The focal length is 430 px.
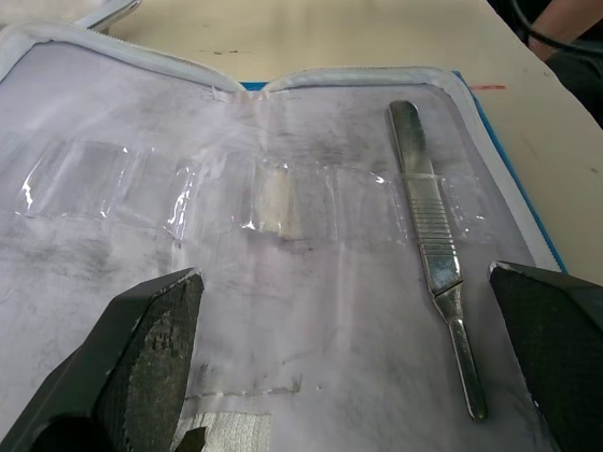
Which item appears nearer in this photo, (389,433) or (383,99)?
(389,433)

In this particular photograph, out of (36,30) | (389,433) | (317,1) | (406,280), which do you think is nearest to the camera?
(389,433)

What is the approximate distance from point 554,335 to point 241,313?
62mm

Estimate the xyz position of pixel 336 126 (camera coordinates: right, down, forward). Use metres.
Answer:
(0.012, -0.033, 0.140)

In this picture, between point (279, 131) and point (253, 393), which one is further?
point (279, 131)

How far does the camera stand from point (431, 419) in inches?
3.12

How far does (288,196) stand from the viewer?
4.65 inches

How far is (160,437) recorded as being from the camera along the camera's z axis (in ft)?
0.240

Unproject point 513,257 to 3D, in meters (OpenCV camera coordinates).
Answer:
(0.052, 0.008, 0.103)

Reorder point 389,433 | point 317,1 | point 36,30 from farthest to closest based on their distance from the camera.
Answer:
1. point 317,1
2. point 36,30
3. point 389,433

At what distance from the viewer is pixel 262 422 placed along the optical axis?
0.079m

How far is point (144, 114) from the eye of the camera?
14.4cm

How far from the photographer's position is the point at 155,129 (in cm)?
13.8

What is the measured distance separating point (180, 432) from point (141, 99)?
11.5 centimetres

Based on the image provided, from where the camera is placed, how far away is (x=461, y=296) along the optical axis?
0.319ft

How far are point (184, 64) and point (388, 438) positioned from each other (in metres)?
0.150

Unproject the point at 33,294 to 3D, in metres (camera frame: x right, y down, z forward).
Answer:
(-0.061, 0.016, 0.096)

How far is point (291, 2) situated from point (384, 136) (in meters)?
0.155

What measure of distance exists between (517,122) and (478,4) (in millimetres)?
135

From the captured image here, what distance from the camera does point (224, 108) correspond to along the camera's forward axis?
149 millimetres

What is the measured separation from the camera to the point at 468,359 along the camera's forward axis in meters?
0.087

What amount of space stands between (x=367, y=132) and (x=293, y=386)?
0.085m
